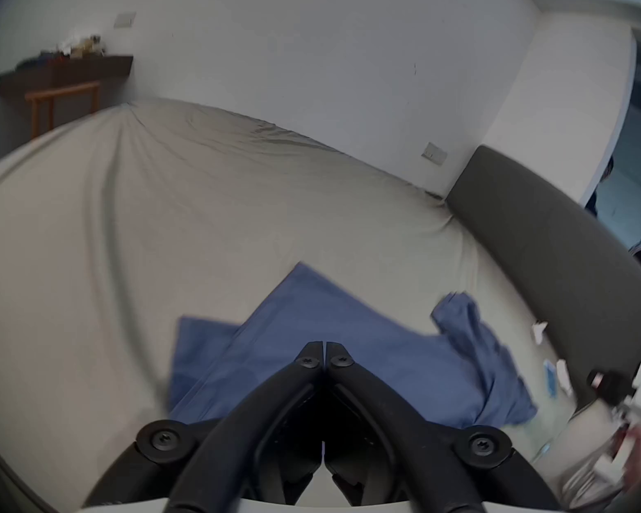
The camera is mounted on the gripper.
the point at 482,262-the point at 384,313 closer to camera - The point at 384,313
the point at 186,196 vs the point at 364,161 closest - The point at 186,196
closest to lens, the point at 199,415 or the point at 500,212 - The point at 199,415
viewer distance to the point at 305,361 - 9.1 centimeters
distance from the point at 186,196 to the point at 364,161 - 112.6 centimeters
